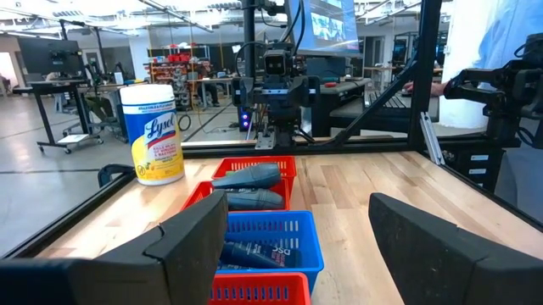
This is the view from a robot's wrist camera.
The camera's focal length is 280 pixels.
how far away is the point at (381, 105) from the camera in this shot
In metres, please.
0.707 metres

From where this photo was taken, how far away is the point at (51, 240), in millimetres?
415 millimetres

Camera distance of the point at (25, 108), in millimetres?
4138 millimetres

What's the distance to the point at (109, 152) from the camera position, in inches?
130.9 inches

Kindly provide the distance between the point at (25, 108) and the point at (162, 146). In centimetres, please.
505.7 centimetres

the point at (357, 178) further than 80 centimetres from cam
no

